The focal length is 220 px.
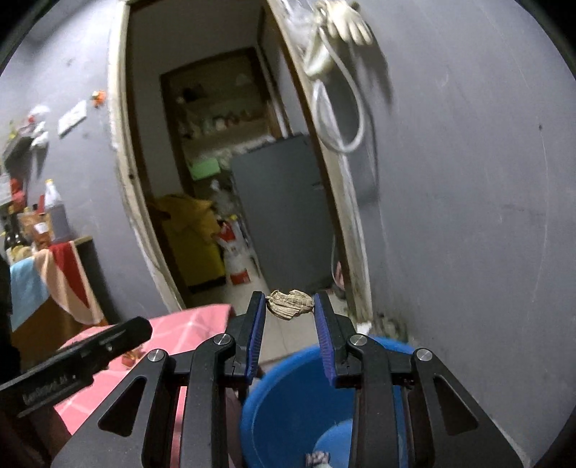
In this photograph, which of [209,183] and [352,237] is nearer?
[352,237]

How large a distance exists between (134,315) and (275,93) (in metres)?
1.863

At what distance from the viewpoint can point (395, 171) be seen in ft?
1.925

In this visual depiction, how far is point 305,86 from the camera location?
25.55 inches

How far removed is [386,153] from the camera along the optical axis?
598 millimetres

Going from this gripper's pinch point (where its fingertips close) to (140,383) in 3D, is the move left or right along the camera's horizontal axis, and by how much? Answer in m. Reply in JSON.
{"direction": "left", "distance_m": 0.051}

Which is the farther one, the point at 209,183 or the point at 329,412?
the point at 209,183

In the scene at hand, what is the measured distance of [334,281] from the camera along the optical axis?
1.175 metres

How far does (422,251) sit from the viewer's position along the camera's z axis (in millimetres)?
569

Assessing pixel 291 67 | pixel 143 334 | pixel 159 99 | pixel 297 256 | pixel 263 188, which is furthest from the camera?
pixel 159 99

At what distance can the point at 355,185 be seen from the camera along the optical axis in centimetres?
72.3

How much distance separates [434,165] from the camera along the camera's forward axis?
42.2 cm

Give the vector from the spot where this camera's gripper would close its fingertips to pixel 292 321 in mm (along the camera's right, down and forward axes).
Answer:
(31, 385, 958)

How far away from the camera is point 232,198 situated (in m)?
1.599

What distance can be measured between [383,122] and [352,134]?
141mm

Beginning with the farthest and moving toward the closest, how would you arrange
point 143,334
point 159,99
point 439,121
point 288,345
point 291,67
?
point 159,99 > point 288,345 > point 291,67 > point 439,121 > point 143,334

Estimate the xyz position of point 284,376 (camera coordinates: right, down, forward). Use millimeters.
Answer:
(-2, 219, 306)

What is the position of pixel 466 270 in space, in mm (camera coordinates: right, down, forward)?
(438, 74, 402)

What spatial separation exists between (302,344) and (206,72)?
2.328m

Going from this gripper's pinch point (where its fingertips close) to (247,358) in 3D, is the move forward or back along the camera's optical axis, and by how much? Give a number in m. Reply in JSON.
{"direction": "back", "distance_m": 0.057}

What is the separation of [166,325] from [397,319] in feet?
2.712

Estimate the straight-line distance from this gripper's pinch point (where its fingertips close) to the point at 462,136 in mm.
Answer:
469

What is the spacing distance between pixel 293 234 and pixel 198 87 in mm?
1719

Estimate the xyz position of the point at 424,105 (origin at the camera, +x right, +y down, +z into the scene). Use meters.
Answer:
(0.321, -0.310, 0.366)

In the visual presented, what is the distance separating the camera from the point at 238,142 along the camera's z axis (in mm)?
1803

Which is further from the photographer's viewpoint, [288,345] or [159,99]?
[159,99]

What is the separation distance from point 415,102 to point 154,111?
2.061 metres
